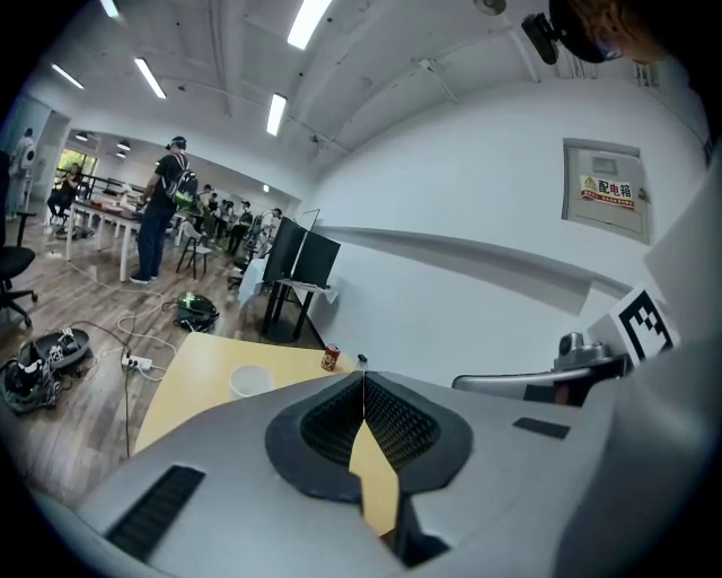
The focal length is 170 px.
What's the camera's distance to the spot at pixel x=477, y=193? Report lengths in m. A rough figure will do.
Close to 0.82 m.
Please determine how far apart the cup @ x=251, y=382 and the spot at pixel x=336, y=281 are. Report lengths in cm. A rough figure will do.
Close to 182 cm.
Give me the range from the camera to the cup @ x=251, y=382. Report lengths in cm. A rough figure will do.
It's roughly 33 cm from the lens.
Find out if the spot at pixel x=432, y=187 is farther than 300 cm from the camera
No
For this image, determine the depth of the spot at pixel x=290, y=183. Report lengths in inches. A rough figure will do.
Approximately 149 in.
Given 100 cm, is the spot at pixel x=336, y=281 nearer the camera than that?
No
